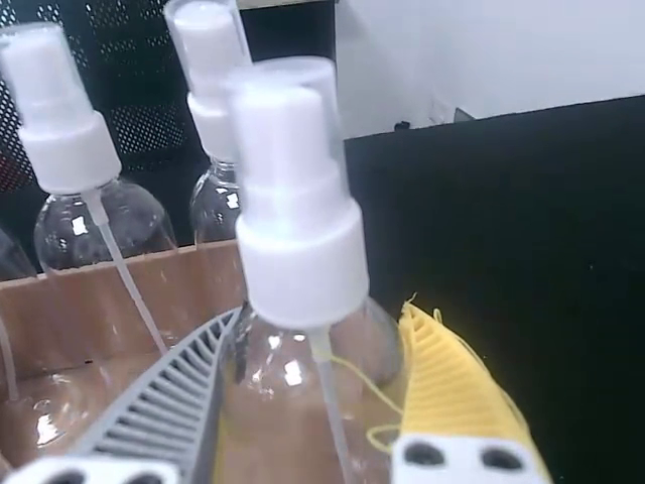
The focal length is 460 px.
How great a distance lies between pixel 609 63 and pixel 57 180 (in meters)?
0.964

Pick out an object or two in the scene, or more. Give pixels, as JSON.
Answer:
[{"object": "spray-topped bottle", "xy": [291, 203]}]

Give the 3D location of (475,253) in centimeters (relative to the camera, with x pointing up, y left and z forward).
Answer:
(-1.0, -9.9, 27.8)

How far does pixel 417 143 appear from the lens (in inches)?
15.35

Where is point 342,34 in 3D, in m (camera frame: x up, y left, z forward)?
(0.635, -0.098, 1.447)

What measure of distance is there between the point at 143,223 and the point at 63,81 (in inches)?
1.74

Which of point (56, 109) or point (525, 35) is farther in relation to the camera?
point (525, 35)

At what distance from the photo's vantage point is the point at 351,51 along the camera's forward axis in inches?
58.12

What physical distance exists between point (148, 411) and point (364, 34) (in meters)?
1.528

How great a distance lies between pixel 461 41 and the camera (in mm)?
1368

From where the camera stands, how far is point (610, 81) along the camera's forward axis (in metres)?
0.823

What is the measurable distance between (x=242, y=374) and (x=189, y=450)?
22 millimetres

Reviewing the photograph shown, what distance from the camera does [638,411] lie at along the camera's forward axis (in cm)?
18.8

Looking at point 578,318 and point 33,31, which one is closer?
point 33,31

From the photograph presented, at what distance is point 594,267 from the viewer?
0.859 ft

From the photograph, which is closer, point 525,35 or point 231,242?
point 231,242

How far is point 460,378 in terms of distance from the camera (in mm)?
95

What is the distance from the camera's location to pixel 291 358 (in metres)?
0.095
